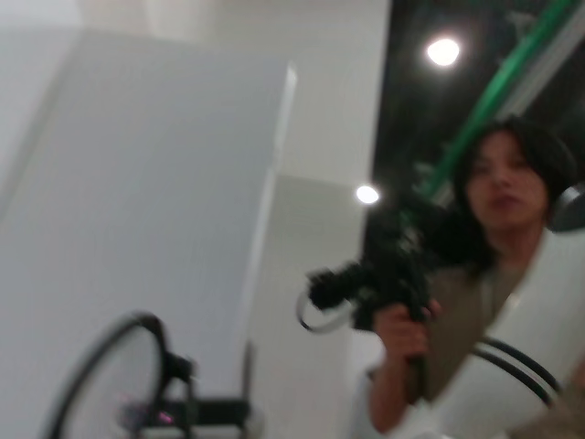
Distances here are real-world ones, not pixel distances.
What's the as-the-crow-flies distance from the spot at pixel (159, 20) to the spot at pixel (253, 196)? Round it. Reply in plain English.
Answer:
The distance separating the spot at pixel (159, 20) and the spot at pixel (253, 196) is roughly 0.80 metres.
Compare the spot at pixel (79, 112) with the spot at pixel (447, 124): which one is closer to the camera? Reply in plain English.
Answer:
In the comparison between the spot at pixel (79, 112) and the spot at pixel (447, 124), the closer to the camera is the spot at pixel (79, 112).
how much deeper in the frame is the spot at pixel (482, 31) than the spot at pixel (129, 379)
Round it. Reply in plain English.
Answer:
Taking the spot at pixel (129, 379) as the reference, the spot at pixel (482, 31) is farther away by 2.43 metres.
closer one? the spot at pixel (253, 196) / the spot at pixel (159, 20)
Reply in plain English.
Answer:
Comparing the spot at pixel (253, 196) with the spot at pixel (159, 20), the nearer to the camera is the spot at pixel (253, 196).
what is distance of the spot at pixel (207, 258) to the camera
Round it. Reply in plain English.
Answer:
From where the picture was taken, the spot at pixel (207, 258) is about 0.81 metres away.
